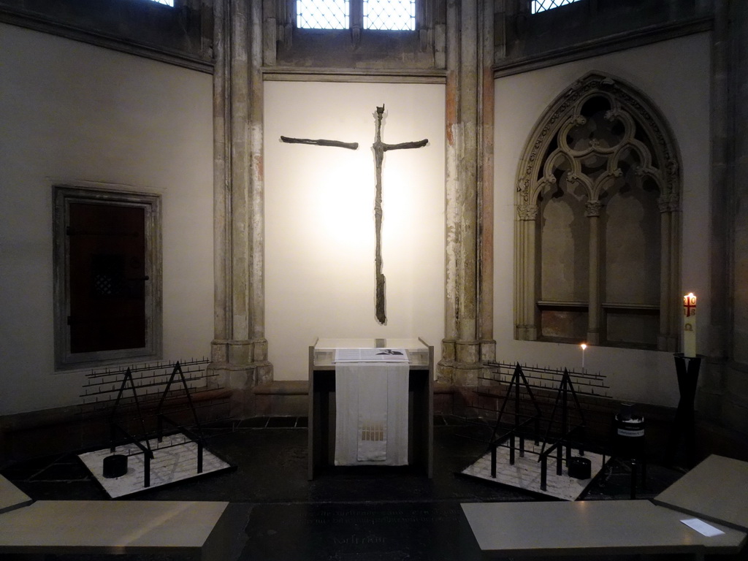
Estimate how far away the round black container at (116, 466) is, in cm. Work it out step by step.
Endpoints: (102, 466), (127, 466)
True size: about 19.5 cm
Apparent size = 127 - 102 = 25 px
Focal length: about 470 px
Distance = focal length * true size / apparent size = 470 * 19.5 / 25 = 366.6 cm
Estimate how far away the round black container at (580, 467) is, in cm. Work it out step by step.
Endpoints: (567, 467), (591, 467)
True size: about 18.5 cm
Apparent size = 591 - 567 = 24 px
Distance = focal length * true size / apparent size = 470 * 18.5 / 24 = 362.3 cm
